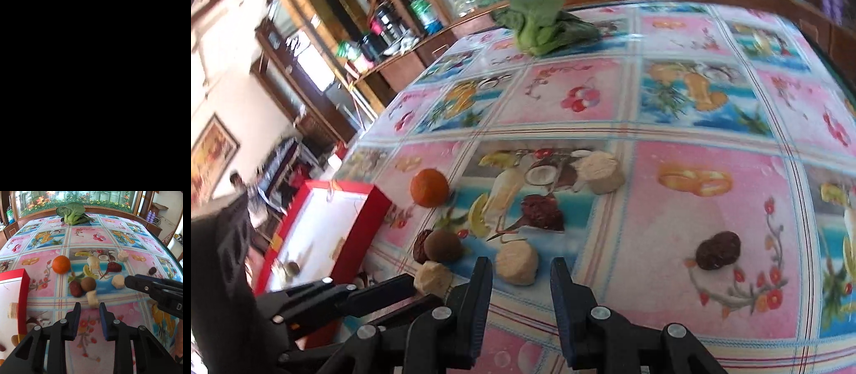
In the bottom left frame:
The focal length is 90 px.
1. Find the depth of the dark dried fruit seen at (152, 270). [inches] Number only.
6.8
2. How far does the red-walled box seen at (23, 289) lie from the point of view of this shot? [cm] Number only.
10.9
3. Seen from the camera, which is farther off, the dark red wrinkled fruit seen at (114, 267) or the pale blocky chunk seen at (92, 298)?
dark red wrinkled fruit
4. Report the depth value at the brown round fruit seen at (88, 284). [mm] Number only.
126
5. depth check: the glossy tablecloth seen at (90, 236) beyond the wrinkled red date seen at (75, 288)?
Yes.
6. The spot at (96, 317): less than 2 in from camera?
No.
